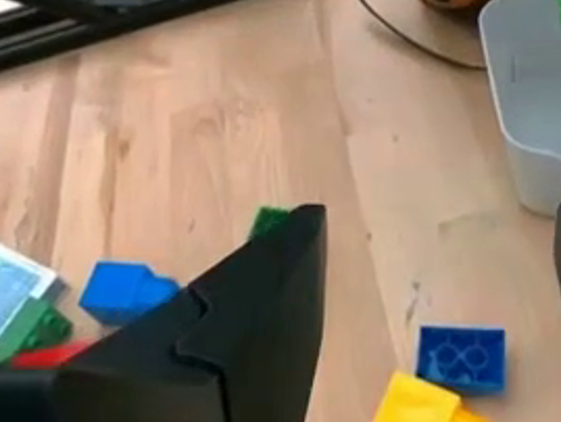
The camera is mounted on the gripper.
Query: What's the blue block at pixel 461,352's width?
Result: approx. 3.4 cm
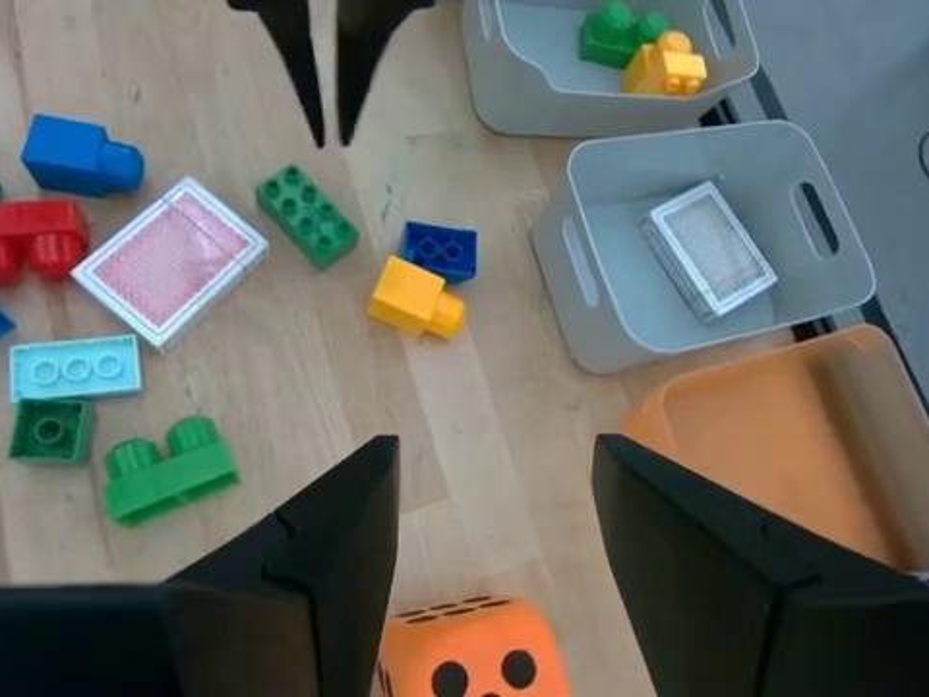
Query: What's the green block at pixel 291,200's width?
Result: approx. 3.3 cm
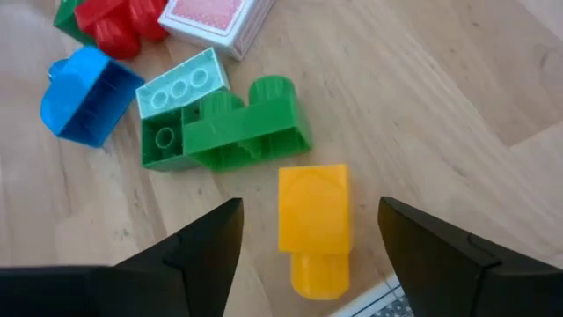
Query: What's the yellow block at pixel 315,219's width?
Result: approx. 3.0 cm
